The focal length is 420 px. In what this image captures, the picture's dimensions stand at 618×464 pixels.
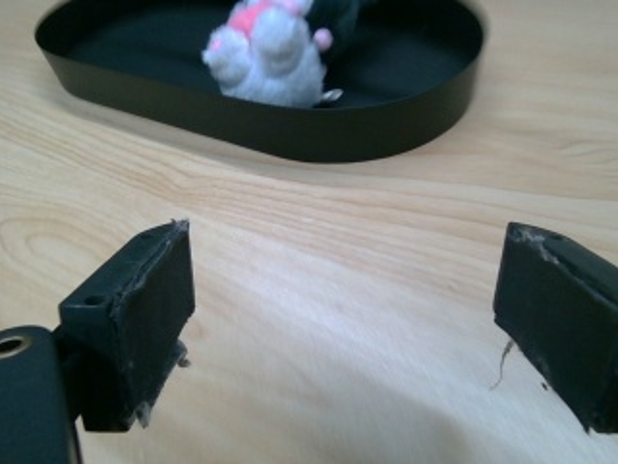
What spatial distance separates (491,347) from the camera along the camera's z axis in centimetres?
13.3

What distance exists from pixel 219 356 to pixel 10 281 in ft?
0.328

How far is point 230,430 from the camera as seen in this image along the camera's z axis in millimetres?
125

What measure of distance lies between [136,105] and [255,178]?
9.5 centimetres

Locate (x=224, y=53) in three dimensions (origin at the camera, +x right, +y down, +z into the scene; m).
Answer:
(-0.039, -0.083, 0.194)

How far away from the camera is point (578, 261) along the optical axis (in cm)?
7.5

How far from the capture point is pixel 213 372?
0.451 feet

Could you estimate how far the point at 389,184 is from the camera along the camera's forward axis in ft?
0.612

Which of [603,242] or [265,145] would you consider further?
[265,145]

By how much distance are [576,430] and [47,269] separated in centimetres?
19.6

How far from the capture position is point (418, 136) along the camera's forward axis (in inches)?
7.69

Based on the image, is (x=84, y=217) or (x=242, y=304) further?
(x=84, y=217)

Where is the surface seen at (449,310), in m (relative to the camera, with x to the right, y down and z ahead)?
(0.048, 0.027, 0.143)

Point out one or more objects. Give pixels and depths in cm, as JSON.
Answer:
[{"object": "tray wall", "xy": [308, 136], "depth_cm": 19.0}, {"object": "toy", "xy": [273, 51], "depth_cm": 18.8}]

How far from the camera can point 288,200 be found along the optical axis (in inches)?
7.35

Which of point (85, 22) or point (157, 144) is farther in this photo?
point (85, 22)

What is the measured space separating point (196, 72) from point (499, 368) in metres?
0.240

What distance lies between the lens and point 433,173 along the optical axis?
18.8 centimetres
